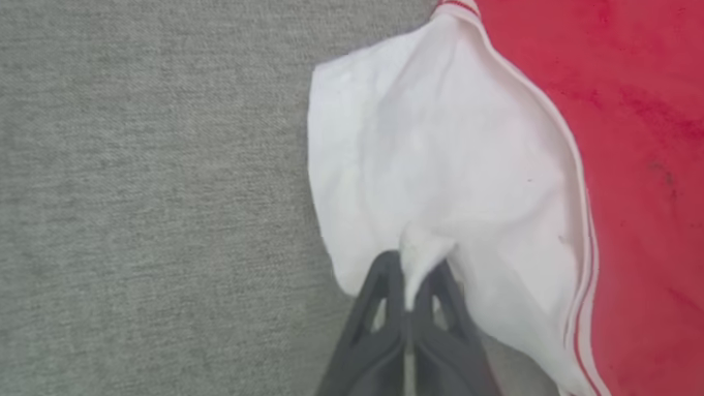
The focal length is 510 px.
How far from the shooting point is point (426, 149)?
0.17 m

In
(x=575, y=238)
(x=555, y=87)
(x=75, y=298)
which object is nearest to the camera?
(x=75, y=298)

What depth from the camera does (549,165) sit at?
0.18m

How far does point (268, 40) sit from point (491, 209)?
0.10m

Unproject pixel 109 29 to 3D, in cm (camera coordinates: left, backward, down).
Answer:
(7.5, -17.4, -5.3)

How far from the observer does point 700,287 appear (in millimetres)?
188

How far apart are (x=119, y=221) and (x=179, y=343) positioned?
3.9 centimetres

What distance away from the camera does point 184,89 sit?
0.563 ft

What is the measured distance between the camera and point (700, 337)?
0.18m

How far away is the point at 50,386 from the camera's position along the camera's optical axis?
14.4cm

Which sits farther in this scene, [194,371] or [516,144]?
[516,144]

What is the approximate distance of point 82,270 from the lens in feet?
0.50

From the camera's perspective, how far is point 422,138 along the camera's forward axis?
0.17 meters

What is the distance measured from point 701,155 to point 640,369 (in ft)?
0.33

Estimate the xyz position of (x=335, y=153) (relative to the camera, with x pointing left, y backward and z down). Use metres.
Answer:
(0.005, -0.170, -0.015)

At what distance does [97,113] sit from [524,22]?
15.9 cm

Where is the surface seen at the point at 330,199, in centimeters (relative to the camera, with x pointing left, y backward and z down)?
(0.6, -16.5, 0.0)

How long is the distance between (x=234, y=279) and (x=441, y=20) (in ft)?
0.39

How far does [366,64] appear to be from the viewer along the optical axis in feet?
0.59

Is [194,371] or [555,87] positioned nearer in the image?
[194,371]

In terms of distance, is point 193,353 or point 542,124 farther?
point 542,124

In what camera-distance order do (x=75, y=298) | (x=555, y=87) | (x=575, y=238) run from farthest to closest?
(x=555, y=87), (x=575, y=238), (x=75, y=298)

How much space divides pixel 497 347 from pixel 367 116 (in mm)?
93
